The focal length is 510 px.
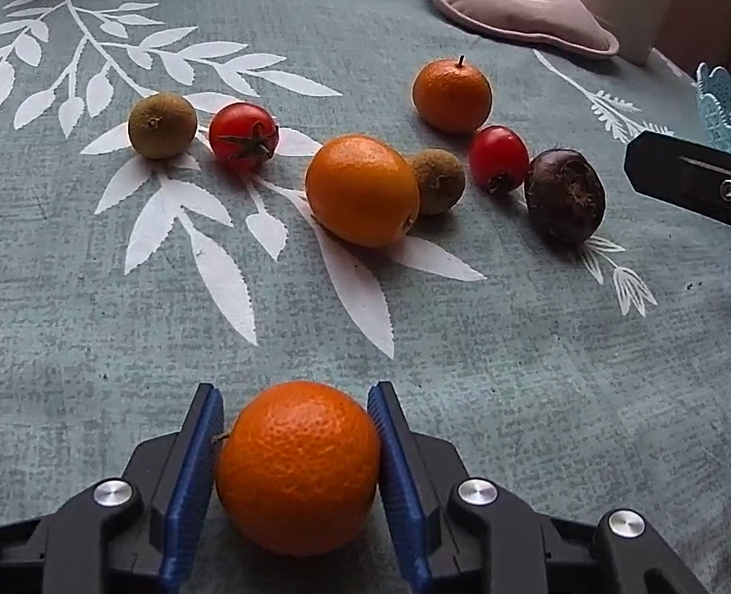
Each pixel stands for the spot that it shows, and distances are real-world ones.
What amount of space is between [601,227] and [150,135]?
20.3 centimetres

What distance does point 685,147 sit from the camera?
0.387 feet

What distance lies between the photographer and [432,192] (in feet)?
0.604

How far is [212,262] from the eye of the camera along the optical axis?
157 mm

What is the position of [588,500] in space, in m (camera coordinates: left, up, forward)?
(-0.068, -0.061, 0.133)

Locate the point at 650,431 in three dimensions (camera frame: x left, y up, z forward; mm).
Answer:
(-102, -48, 154)

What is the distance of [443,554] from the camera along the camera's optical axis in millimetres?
70

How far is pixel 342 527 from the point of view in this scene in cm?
9.4

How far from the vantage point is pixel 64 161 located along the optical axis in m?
0.168

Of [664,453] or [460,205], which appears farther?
[460,205]

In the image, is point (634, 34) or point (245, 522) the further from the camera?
point (634, 34)

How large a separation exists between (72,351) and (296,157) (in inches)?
4.70

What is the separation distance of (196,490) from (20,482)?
55 mm

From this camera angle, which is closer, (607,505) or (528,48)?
(607,505)

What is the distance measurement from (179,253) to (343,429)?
9.0 centimetres

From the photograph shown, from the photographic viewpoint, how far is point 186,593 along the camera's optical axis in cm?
9.6

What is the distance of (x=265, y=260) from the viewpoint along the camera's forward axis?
0.163 m

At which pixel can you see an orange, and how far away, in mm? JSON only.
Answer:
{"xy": [296, 467], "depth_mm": 90}
